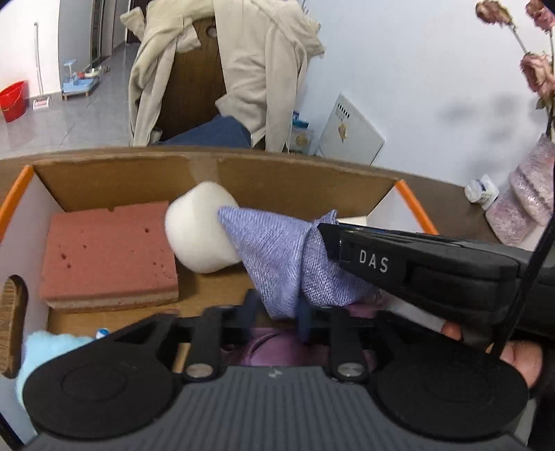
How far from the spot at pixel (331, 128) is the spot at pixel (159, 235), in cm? Roughly 117.5 centimetres.
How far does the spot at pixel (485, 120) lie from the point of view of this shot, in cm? Roughly 46.2 centimetres.
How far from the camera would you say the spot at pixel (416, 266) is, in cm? Roughly 7.6 centimetres.
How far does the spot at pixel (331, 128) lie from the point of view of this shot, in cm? Roughly 116.7 centimetres.
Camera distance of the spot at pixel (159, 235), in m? Roughly 0.160 metres.
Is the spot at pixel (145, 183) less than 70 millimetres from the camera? No.
